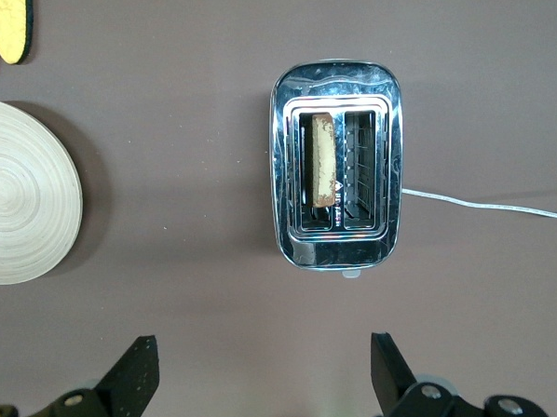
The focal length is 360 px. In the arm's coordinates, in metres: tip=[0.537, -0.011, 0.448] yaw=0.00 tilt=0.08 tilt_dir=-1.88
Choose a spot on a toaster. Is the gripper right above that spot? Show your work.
Toaster: at (335, 109)
Where the gripper would land: (282, 215)
Gap right in the image ≈ 0.062 m
Gap up in the image ≈ 0.123 m
Image right, in the arm's axes = (cos(yaw), sin(yaw)) = (cos(0.00), sin(0.00)) = (1.000, 0.000)
Image up, in the arm's axes = (-sin(yaw), cos(yaw)) = (0.000, 1.000)
Move = gap right × image right + gap up × image up = 0.062 × (1.000, 0.000) + 0.123 × (0.000, 1.000) = (0.062, 0.123) m
New position = tip + move = (0.537, -0.011) + (0.062, 0.123) = (0.599, 0.112) m
Length of the move = √(0.062² + 0.123²) = 0.138 m
Lined up (within 0.02 m)? 0.138 ≥ 0.02, so no
